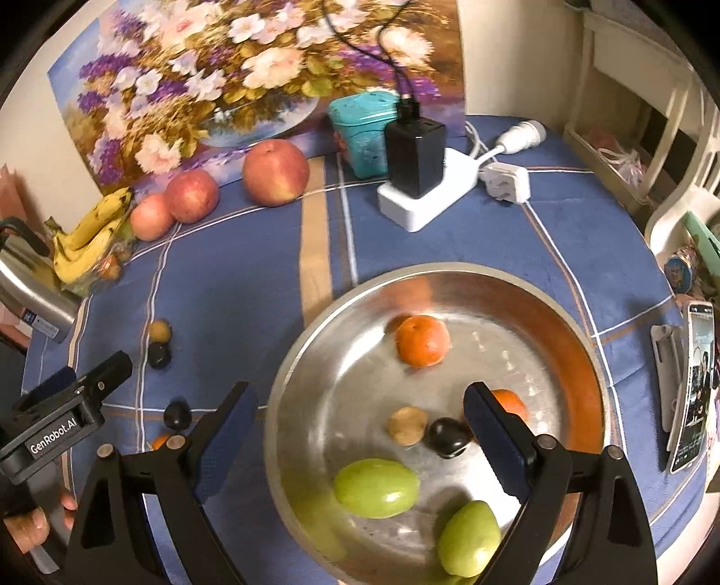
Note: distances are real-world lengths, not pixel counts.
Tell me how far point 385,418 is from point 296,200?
9.54 inches

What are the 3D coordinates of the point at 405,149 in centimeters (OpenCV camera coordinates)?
(3.7, -12.4, 18.8)

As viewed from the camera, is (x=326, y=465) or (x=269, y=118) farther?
(x=269, y=118)

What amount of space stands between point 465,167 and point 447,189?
42 mm

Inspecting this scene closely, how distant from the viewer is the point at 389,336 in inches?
7.98

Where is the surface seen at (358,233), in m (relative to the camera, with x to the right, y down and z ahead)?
(0.000, -0.070, 0.252)

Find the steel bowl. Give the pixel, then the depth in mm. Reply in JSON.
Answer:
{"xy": [581, 342], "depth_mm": 146}

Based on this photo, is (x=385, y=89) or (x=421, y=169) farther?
(x=385, y=89)

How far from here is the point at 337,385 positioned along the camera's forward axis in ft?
0.627

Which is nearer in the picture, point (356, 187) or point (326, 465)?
point (326, 465)

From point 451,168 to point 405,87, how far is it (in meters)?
0.145

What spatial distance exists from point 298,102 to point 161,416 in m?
0.382

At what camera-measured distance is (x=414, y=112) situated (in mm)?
172

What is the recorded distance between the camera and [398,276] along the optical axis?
19.0 centimetres

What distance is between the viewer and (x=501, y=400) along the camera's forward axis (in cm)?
14.4

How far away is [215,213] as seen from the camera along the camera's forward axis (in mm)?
311

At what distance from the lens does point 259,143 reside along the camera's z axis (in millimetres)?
256

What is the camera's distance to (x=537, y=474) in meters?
0.055
